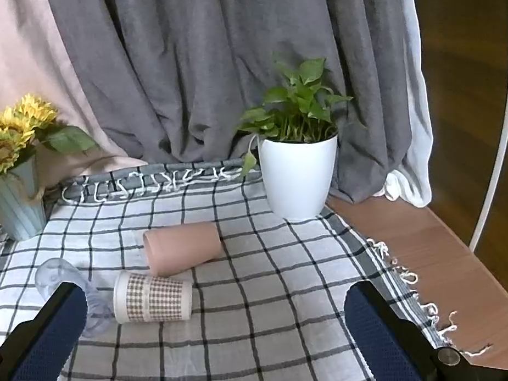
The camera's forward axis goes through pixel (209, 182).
Report the vector from the camera to the houndstooth paper cup as three numbers in centimeters, with axes x forward, y left, z up. Answer: (40.0, 9.0, -13.4)
